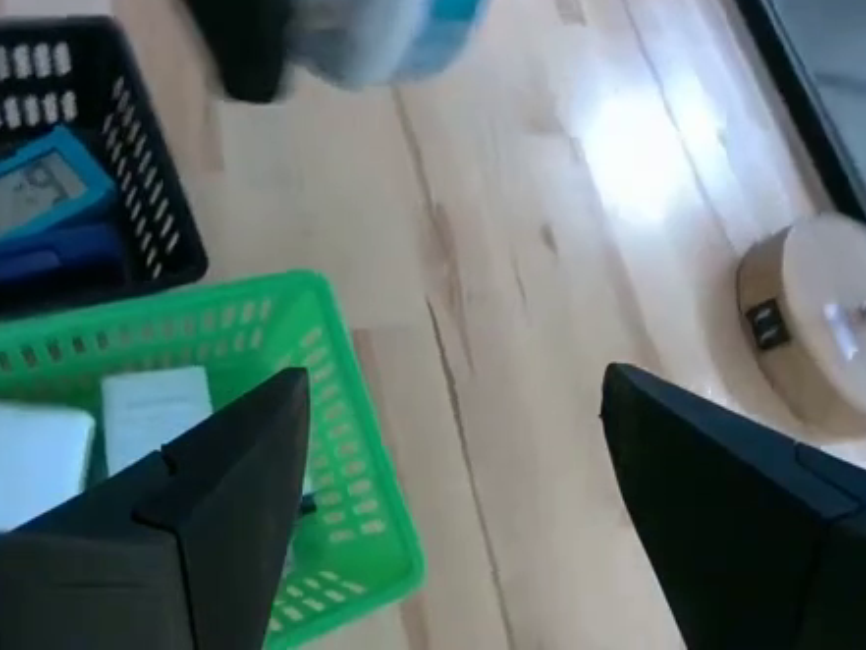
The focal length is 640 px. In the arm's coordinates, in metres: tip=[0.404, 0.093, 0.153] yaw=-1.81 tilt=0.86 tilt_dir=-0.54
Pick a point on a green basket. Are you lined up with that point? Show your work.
Green basket: pixel (356, 436)
Going straight down, the gripper lands at: (300, 512)
Offset right in the picture ≈ 0.010 m
Offset up in the picture ≈ 0.020 m
Picture right, in the arm's axes = (cos(yaw), sin(yaw)) = (cos(-1.81), sin(-1.81)) = (-0.237, -0.972)
Picture up, in the arm's axes = (-sin(yaw), cos(yaw)) = (0.972, -0.237)
Move = offset right * picture right + offset up * picture up = 0.010 * (-0.237, -0.972) + 0.020 * (0.972, -0.237) = (0.017, -0.014) m
New position = tip + move = (0.404, 0.093) + (0.017, -0.014) = (0.421, 0.079) m
Length of the move = sqrt(0.017^2 + (-0.014)^2) = 0.022 m
Lined up (within 0.02 m)? 0.022 >= 0.02, so no
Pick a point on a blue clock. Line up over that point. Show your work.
Blue clock: pixel (10, 187)
Going straight down, the gripper lands at: (300, 512)
Offset right in the picture ≈ -0.122 m
Offset up in the picture ≈ 0.109 m
Picture right, in the arm's axes = (cos(yaw), sin(yaw)) = (cos(-1.81), sin(-1.81)) = (-0.237, -0.972)
Picture up, in the arm's axes = (-sin(yaw), cos(yaw)) = (0.972, -0.237)
Move = offset right * picture right + offset up * picture up = -0.122 * (-0.237, -0.972) + 0.109 * (0.972, -0.237) = (0.135, 0.093) m
New position = tip + move = (0.404, 0.093) + (0.135, 0.093) = (0.539, 0.186) m
Length of the move = sqrt(0.135^2 + 0.093^2) = 0.164 m
Lined up before moving (within 0.02 m)? 0.164 >= 0.02, so no
